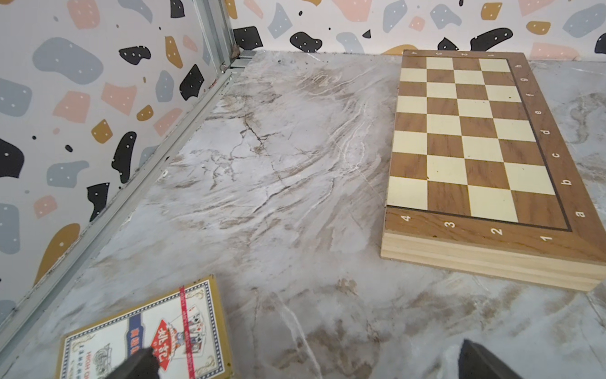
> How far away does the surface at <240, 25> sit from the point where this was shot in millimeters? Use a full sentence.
From the lens, the surface at <240, 25> is about 449mm away.
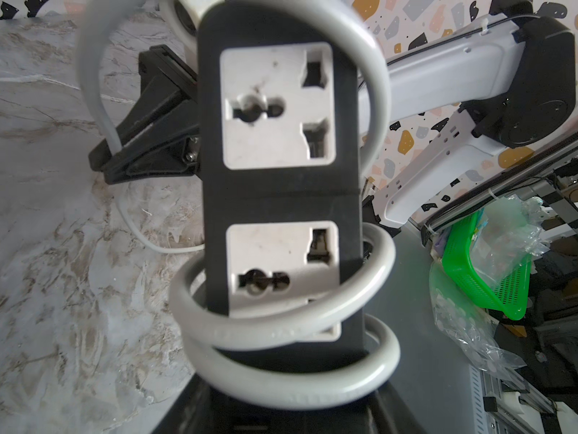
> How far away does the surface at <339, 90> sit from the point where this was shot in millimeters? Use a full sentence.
From the lens, the surface at <339, 90> is about 69mm away.
